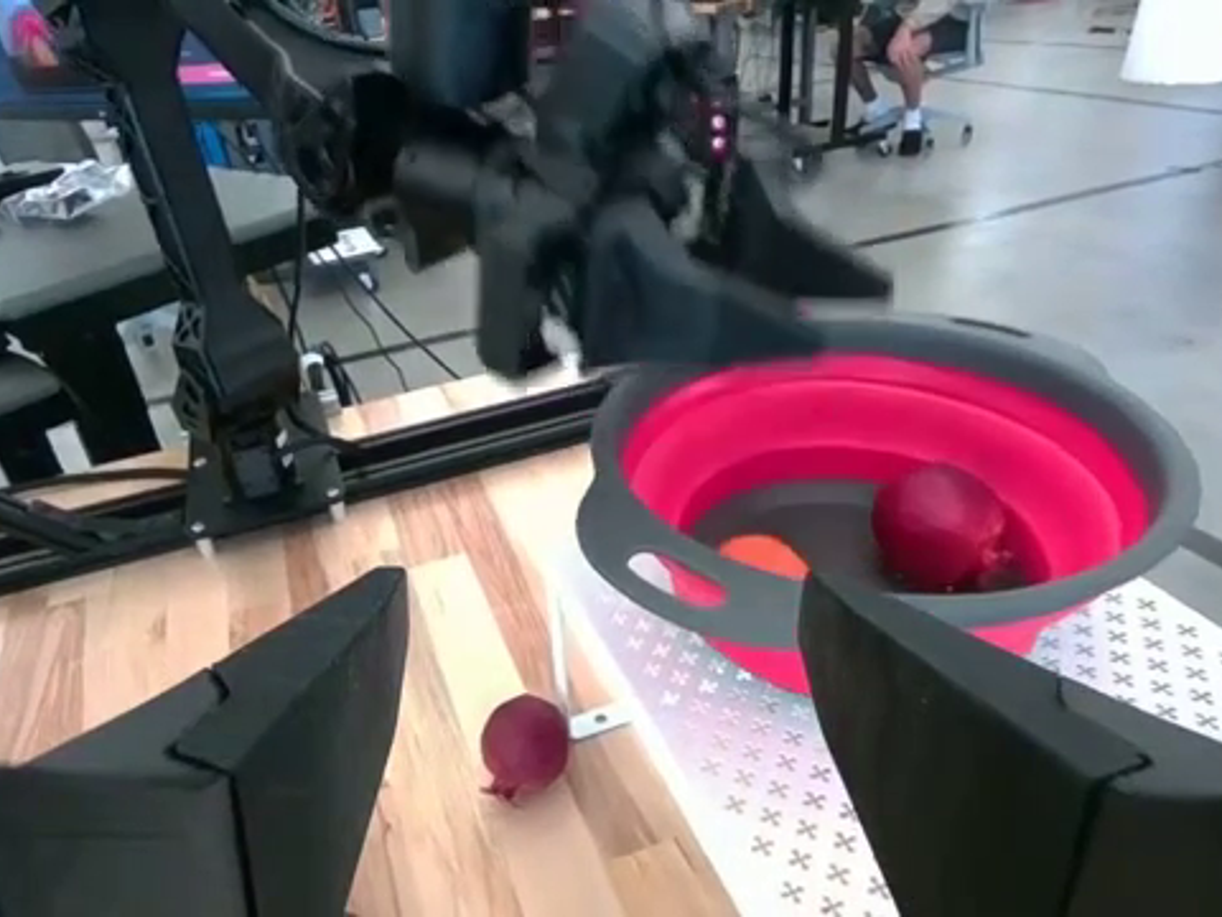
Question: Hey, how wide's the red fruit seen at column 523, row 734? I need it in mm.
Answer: 45

